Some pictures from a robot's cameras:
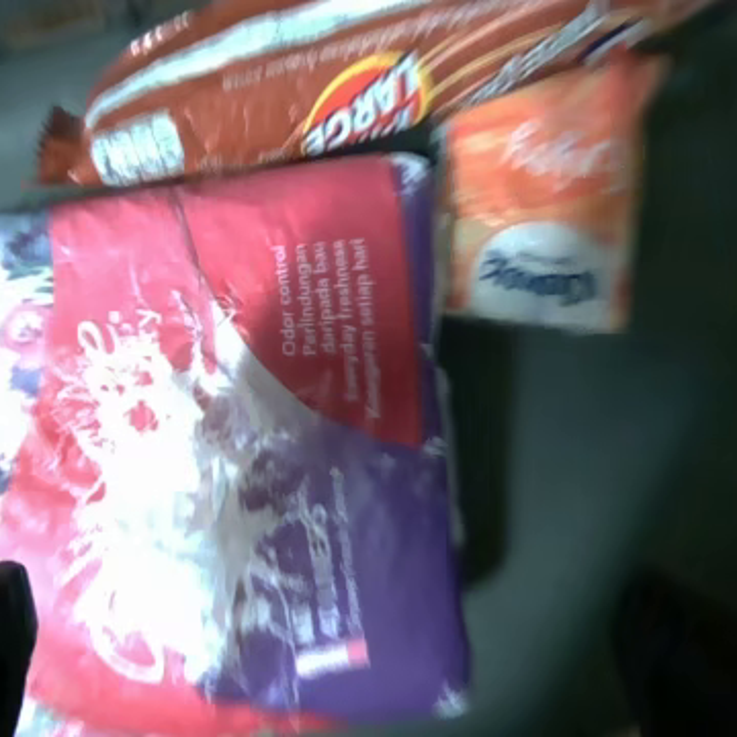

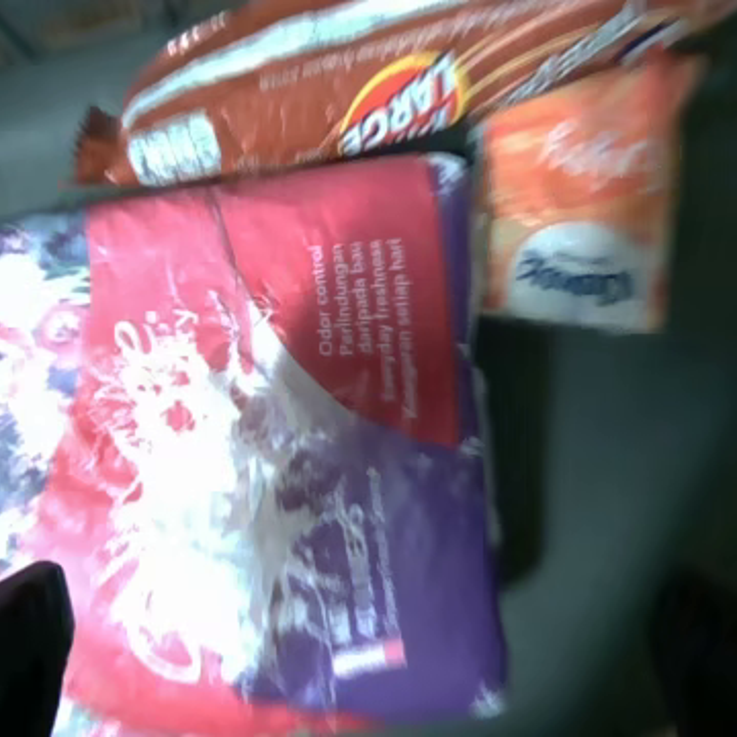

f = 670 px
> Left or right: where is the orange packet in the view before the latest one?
right
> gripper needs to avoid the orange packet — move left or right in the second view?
left
